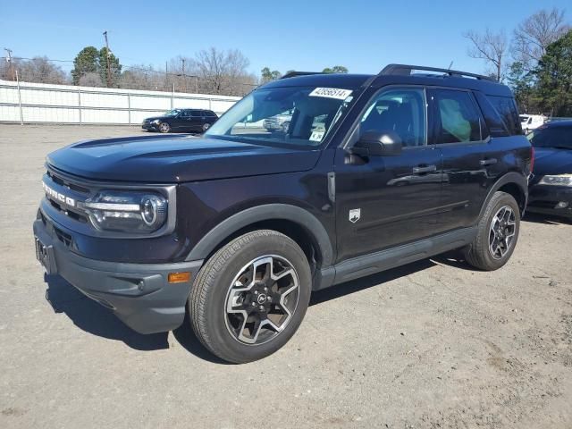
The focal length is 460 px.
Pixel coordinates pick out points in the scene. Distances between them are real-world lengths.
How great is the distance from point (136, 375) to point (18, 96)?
31.4 metres

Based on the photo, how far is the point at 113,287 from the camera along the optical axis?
2605mm

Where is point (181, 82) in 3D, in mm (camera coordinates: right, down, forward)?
(-10171, -12877, 45219)

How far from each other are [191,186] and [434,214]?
2.36 metres

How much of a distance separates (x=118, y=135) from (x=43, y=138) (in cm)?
363

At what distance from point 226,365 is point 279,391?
1.45ft

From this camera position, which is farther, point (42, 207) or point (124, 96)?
point (124, 96)

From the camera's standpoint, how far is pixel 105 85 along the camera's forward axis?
3981 centimetres

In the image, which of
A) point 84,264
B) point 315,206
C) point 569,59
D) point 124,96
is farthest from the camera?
point 569,59

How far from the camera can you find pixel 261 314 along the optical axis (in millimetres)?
3090

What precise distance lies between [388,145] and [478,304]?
192cm

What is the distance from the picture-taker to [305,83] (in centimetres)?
403

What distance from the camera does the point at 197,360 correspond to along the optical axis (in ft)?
10.1

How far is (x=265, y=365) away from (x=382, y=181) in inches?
62.6

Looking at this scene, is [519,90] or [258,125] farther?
[519,90]

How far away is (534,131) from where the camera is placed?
8.80m

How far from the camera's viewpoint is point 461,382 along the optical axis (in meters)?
2.96

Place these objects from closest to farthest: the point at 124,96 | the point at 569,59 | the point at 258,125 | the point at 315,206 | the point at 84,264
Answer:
the point at 84,264, the point at 315,206, the point at 258,125, the point at 124,96, the point at 569,59

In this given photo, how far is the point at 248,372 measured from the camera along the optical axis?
9.81 feet

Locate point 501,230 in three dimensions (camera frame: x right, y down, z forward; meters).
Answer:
(2.35, 0.17, 5.04)

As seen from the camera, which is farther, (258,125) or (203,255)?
(258,125)

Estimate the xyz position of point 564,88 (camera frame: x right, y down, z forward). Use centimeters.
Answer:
(2906, -1320, 4831)

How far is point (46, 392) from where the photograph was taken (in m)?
2.68
